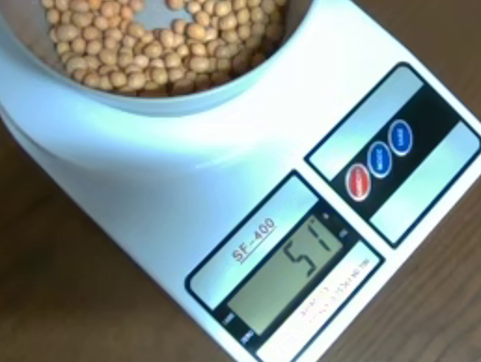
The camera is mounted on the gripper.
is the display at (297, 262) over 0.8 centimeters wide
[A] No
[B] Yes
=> B
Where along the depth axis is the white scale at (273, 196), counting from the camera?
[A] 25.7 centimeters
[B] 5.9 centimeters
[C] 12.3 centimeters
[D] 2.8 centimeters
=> A
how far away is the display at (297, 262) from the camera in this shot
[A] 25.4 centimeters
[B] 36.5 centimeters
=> A
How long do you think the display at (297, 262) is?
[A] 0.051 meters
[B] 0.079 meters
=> A
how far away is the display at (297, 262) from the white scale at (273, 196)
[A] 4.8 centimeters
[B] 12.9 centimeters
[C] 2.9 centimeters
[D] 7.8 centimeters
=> C
